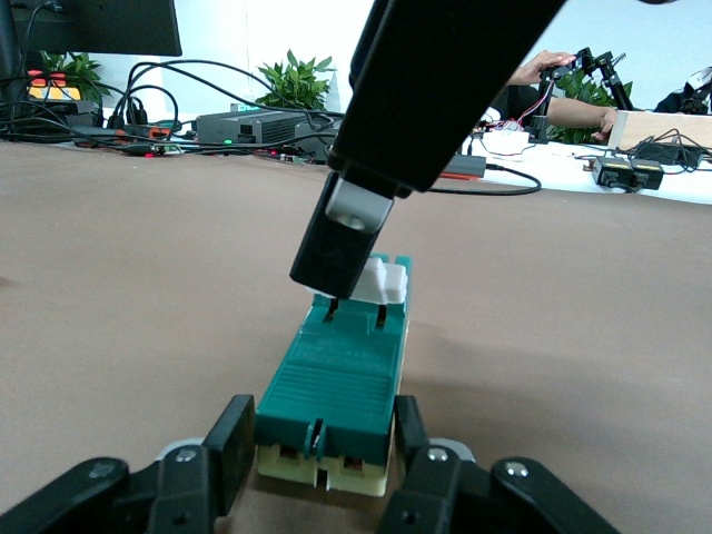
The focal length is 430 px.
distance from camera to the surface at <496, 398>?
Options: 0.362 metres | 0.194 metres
0.194 metres
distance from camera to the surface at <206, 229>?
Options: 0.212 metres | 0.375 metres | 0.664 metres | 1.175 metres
0.375 metres
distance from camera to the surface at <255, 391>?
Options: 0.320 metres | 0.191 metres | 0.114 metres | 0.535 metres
0.191 metres
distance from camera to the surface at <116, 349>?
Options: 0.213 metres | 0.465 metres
0.213 metres
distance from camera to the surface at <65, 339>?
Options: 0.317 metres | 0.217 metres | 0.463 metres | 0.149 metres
0.217 metres
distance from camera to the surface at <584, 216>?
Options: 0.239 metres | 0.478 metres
0.478 metres
